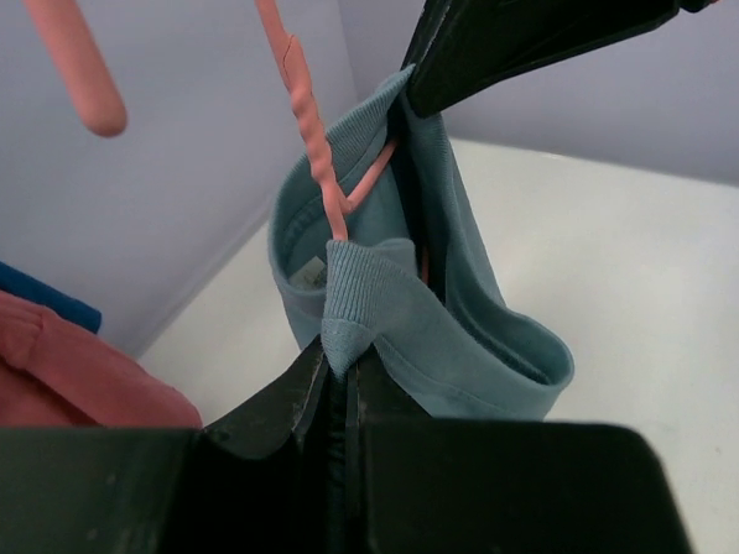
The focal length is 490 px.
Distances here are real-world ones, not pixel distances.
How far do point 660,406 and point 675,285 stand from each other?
15.7 cm

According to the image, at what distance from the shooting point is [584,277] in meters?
0.572

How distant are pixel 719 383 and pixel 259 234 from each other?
59.0cm

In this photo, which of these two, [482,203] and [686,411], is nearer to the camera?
[686,411]

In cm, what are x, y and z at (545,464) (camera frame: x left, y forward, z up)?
(-1.2, 3.3, -1.3)

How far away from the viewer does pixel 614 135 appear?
0.711 m

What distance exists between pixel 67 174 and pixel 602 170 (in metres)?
0.675

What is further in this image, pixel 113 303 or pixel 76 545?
pixel 113 303

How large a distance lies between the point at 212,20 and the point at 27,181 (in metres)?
0.296

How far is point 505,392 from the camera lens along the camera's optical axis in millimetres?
177

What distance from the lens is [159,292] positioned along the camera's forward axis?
0.644m

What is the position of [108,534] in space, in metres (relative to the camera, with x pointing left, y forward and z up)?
(0.017, 0.031, -0.017)

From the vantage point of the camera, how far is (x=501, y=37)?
0.144 meters

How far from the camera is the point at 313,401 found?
0.091 meters

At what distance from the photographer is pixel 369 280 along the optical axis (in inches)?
4.78

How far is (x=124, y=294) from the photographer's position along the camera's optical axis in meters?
0.600

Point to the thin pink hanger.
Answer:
[316, 155]

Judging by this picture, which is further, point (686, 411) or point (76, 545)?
point (686, 411)
